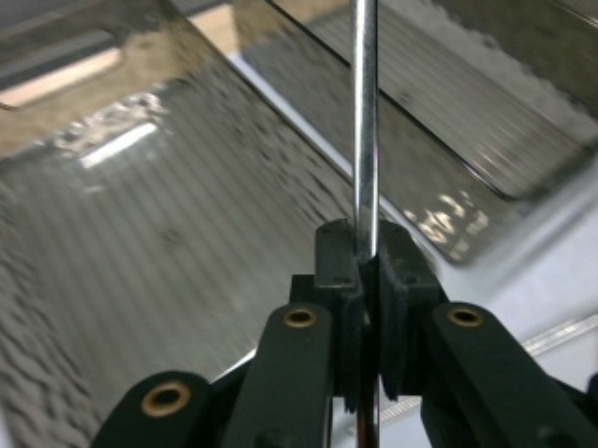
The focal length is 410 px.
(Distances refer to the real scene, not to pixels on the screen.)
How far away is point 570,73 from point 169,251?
0.949 feet

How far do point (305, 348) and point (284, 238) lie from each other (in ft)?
0.621

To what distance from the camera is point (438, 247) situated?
0.796 ft

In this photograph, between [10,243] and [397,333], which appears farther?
[10,243]

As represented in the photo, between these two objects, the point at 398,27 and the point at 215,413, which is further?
the point at 398,27

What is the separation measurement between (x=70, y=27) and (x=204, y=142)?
104 millimetres

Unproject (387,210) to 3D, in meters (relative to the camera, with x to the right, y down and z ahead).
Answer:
(0.058, -0.009, 0.262)

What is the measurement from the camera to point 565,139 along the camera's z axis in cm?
28.6

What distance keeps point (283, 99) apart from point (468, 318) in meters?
0.273

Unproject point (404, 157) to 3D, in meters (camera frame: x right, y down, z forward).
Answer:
(0.059, -0.037, 0.222)

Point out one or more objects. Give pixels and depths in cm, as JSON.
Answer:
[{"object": "metal chopstick", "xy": [363, 122], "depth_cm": 9.1}]

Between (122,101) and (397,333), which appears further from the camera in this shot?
(122,101)

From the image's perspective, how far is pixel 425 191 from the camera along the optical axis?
222 mm

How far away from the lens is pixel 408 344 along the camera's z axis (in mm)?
75

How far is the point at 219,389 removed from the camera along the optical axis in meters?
0.063

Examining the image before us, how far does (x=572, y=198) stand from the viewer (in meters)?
0.261

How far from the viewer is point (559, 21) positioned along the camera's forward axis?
9.98 inches

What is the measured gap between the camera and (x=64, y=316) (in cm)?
23.2
